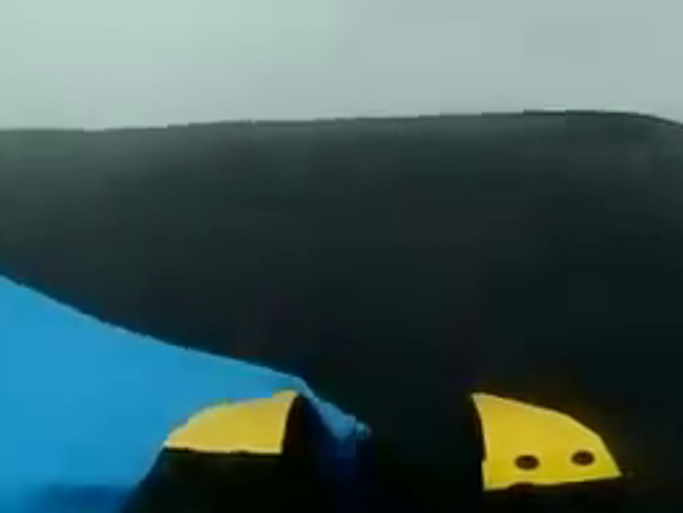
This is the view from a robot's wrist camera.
So how far is the point at (508, 338) from the black table at (608, 252)? Round it. Answer: Roughly 7 cm
Estimate the real-world distance between the point at (582, 495) and the point at (19, 14). Round it. Answer: Roughly 79 cm
In this photo, does the black table at (608, 252) lie less than 10 cm from the point the shot was taken from? Reply YES or NO. Answer: NO
I need to know if the point at (631, 412) is closer than 9 cm to the camera. Reply YES or NO. Answer: NO
Let me know whether the point at (556, 459) is farther from the camera than 4 cm. Reply YES or NO. Answer: YES
Report the depth value at the point at (19, 14). Round it. Answer: Roughly 61 cm
